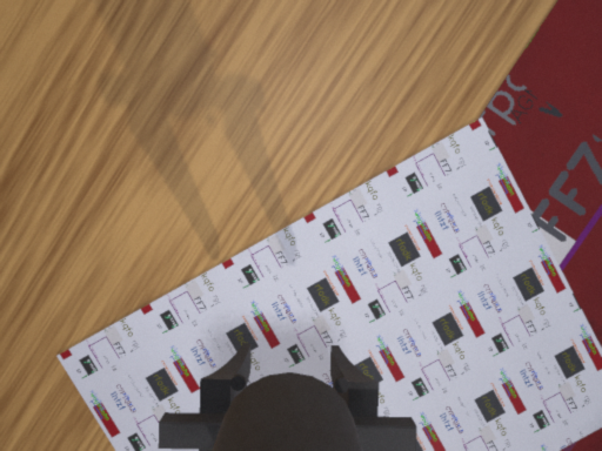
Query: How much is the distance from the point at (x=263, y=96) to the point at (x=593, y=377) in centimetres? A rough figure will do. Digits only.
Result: 27
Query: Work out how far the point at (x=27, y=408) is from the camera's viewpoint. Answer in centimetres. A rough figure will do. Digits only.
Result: 20
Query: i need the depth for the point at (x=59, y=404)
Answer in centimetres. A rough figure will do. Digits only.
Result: 20
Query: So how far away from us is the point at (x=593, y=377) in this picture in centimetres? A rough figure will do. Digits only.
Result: 21
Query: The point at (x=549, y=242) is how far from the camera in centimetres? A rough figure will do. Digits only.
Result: 20
